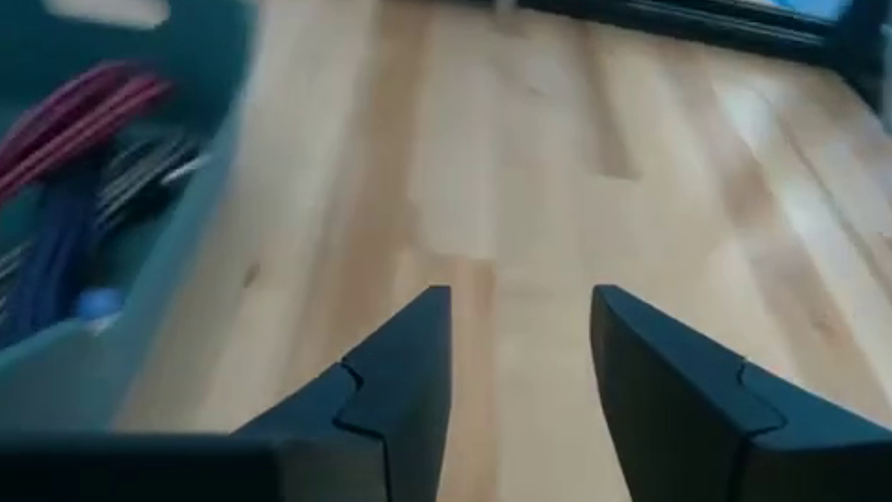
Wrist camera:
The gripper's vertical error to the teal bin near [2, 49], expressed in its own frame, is 33 millimetres up.
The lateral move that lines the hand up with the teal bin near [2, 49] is 219 millimetres to the left.
